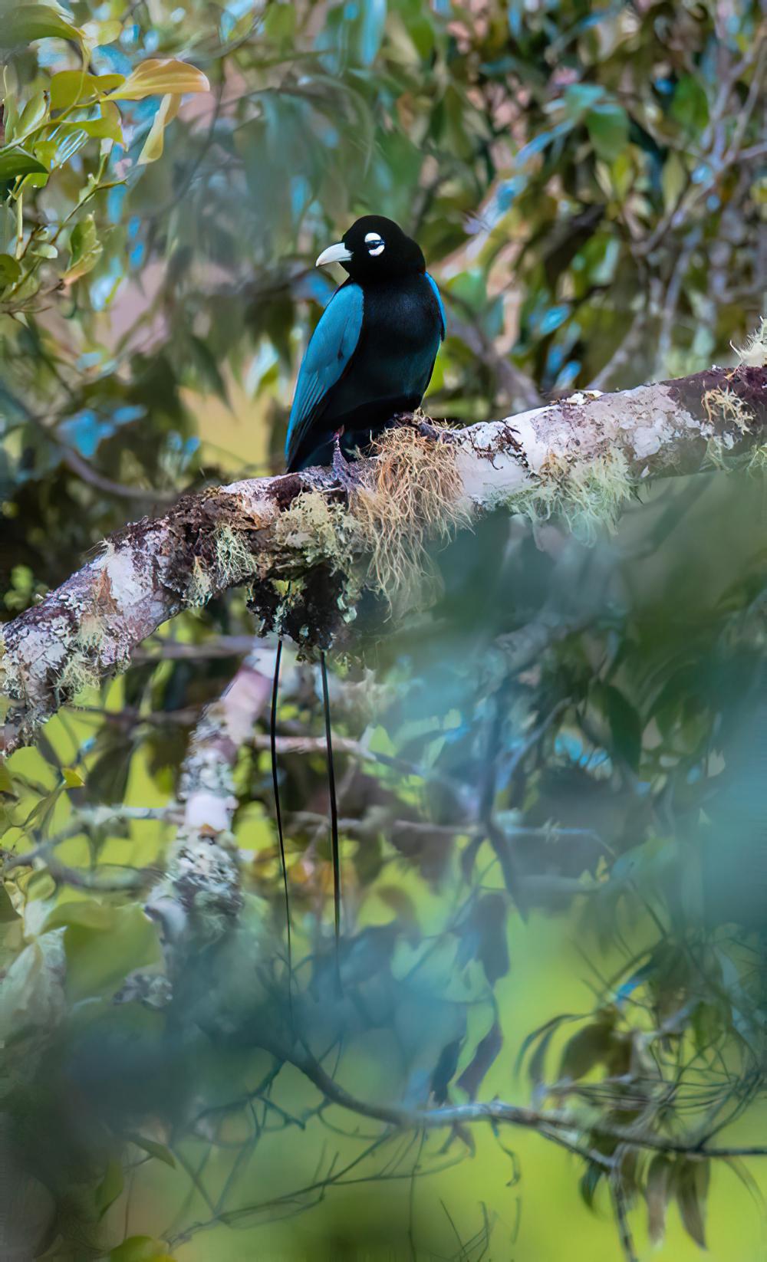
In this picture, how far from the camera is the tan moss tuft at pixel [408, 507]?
87.6 cm
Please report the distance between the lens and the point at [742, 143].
118.4 cm
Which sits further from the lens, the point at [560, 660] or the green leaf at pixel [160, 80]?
the point at [560, 660]
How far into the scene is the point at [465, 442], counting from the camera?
87.1 cm
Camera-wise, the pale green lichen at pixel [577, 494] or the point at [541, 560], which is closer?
the pale green lichen at pixel [577, 494]
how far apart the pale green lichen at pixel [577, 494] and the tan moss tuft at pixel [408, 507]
9.7 cm
